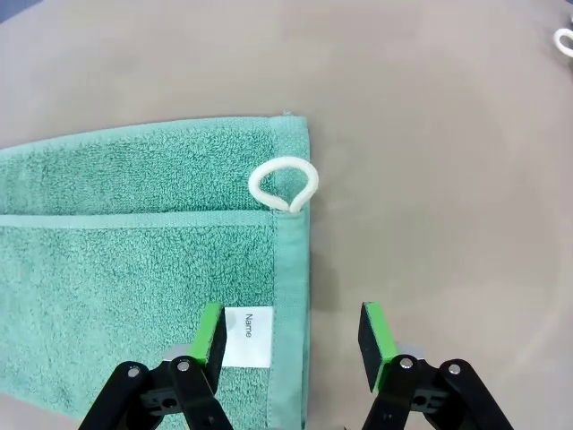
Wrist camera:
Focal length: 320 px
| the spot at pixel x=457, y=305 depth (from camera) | 6.7 in |
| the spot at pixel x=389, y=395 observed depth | 3.1 in |
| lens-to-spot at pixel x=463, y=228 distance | 6.5 in |
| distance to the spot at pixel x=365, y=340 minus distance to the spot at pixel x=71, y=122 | -1.7 in |
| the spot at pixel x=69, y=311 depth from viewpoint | 6.9 in |
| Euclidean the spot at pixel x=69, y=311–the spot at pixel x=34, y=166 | 3.9 in |
